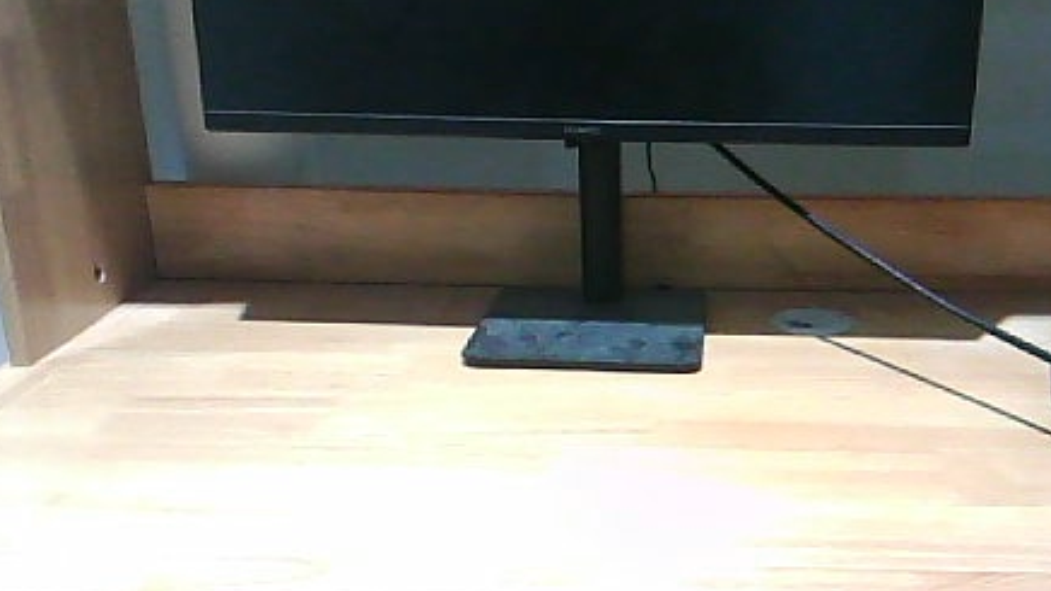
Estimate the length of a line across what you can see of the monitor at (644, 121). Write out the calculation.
Actual size ≈ 53.2 cm
Opposite edges: (206, 121), (970, 121)
Apparent size = 970 - 206 = 764 px
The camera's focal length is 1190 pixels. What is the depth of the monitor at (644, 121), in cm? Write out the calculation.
Distance = focal length · actual size / apparent size = 1190 · 53.2 / 764 = 82.9 cm
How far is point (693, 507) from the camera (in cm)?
66.1
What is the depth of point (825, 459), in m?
0.719
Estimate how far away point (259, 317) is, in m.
0.945
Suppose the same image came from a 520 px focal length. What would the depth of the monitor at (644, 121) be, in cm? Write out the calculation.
Distance = focal length · actual size / apparent size = 520 · 53.2 / 764 = 36.2 cm
